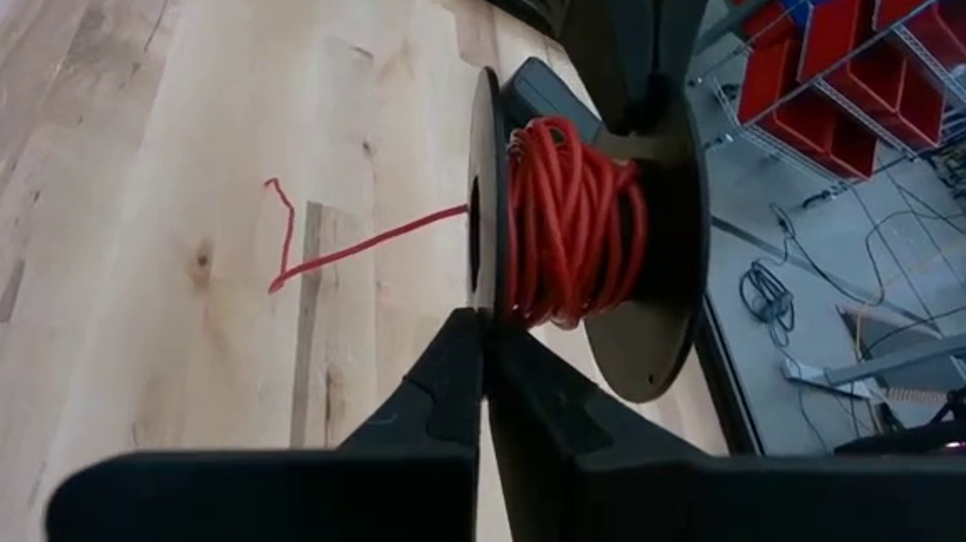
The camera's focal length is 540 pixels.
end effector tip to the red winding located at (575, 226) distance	2.8cm
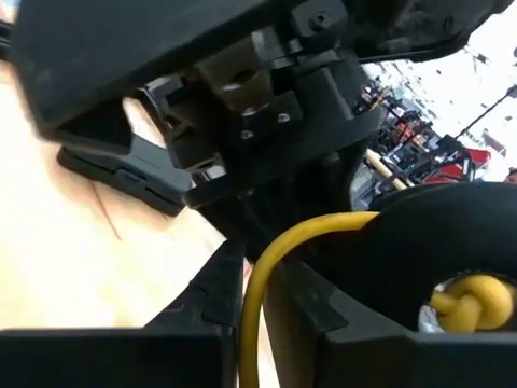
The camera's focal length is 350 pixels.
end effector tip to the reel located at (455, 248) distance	5.6cm
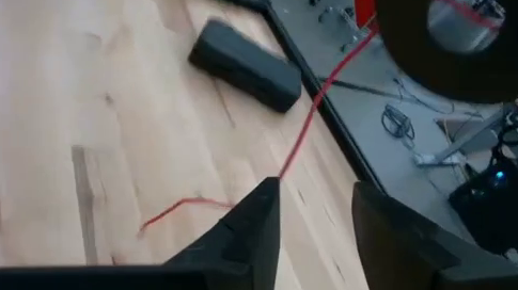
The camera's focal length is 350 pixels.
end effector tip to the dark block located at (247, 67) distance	36.6cm
